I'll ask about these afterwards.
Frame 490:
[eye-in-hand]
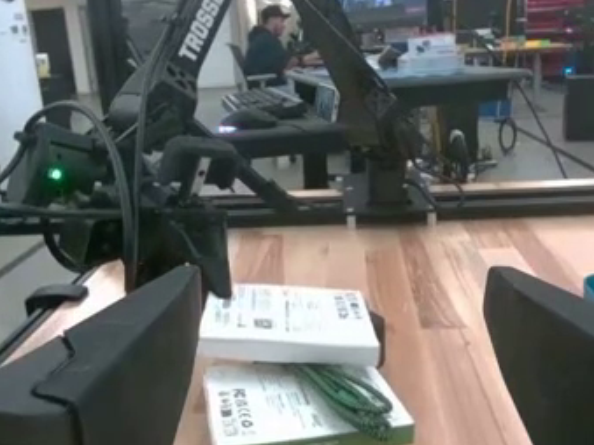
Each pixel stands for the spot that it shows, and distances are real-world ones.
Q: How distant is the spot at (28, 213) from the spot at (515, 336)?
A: 412mm
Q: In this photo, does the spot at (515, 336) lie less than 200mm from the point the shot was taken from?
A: Yes
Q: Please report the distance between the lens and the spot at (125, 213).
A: 441mm
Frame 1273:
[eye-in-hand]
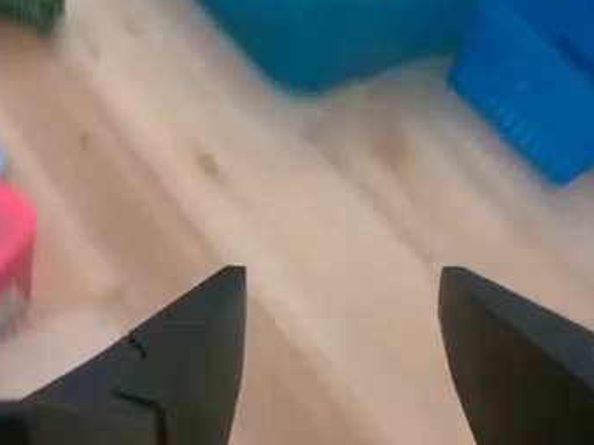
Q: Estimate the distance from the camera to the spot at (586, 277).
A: 276mm
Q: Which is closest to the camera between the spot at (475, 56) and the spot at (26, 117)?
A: The spot at (26, 117)
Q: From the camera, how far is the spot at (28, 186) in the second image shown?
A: 196mm
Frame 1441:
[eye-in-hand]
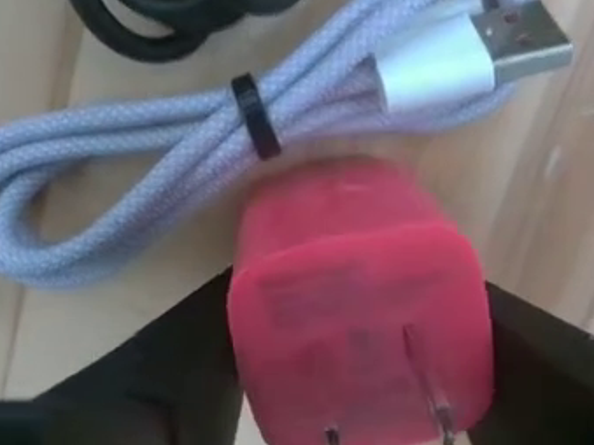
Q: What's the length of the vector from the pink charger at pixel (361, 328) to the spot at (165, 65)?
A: 57mm
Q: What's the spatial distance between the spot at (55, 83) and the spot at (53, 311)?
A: 43mm
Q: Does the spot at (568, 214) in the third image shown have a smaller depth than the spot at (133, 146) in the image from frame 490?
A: Yes
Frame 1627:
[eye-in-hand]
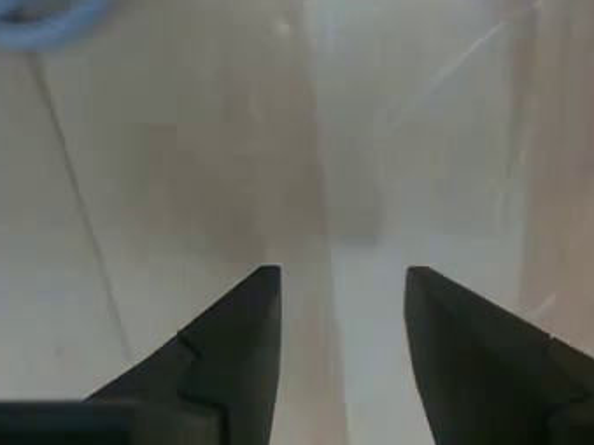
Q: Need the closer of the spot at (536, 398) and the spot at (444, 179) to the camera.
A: The spot at (536, 398)
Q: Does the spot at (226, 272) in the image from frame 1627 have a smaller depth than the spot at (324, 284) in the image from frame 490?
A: Yes
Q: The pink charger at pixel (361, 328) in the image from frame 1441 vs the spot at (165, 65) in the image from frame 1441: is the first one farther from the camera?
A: No
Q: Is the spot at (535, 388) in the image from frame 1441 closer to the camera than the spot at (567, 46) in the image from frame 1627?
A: Yes
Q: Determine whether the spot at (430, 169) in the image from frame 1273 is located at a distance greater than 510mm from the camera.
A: No
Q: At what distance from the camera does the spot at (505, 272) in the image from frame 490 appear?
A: 104mm
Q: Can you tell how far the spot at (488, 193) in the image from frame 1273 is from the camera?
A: 288mm
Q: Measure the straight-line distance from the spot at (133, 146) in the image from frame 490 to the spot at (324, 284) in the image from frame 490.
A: 248mm
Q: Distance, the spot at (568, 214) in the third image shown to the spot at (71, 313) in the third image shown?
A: 105mm
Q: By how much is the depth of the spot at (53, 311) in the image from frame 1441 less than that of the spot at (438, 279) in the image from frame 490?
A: 492mm
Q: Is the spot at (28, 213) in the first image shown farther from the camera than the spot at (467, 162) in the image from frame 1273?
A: Yes
